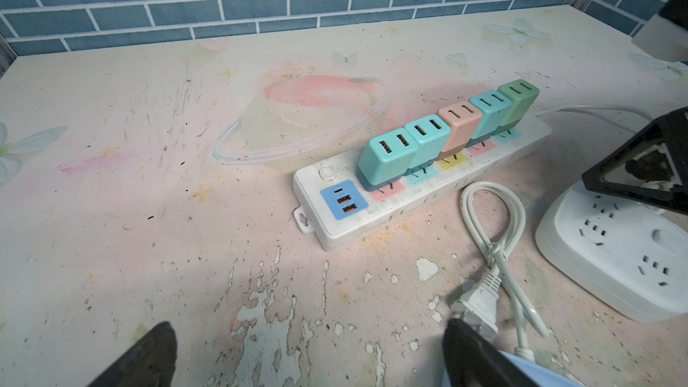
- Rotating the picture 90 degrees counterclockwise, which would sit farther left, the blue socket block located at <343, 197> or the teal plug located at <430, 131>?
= the teal plug
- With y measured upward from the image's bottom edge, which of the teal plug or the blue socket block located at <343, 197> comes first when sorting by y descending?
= the teal plug
